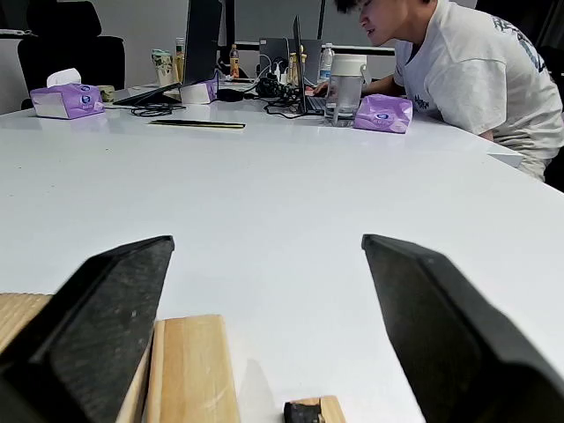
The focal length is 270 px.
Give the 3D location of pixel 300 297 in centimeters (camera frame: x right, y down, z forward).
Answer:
(1.6, 4.8, 18.0)

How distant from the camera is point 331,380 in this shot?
0.440ft

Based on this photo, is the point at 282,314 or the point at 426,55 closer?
the point at 282,314

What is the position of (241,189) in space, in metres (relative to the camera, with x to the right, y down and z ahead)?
(-0.044, -0.045, 0.318)

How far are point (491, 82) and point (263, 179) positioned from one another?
0.673m

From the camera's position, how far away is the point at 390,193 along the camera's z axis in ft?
1.068

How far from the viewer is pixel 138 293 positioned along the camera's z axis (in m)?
0.077

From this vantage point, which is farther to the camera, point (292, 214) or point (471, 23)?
point (471, 23)

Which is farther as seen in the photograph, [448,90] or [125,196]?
[448,90]

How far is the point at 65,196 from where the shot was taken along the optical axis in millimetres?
288

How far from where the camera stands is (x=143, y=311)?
79 mm

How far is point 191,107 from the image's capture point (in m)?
0.779

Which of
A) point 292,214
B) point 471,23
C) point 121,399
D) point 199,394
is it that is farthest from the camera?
point 471,23

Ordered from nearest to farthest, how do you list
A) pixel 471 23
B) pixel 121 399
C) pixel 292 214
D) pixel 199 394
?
pixel 121 399
pixel 199 394
pixel 292 214
pixel 471 23

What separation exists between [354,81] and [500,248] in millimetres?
514

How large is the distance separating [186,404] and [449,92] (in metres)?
0.857

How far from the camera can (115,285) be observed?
6.7 centimetres

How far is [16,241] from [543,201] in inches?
21.89

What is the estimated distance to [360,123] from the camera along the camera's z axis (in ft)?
2.084

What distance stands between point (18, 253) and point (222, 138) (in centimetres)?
36.3

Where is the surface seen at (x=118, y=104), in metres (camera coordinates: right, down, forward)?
(-0.451, -0.347, 0.761)

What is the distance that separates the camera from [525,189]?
1.171 ft

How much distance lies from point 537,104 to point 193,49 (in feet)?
3.014
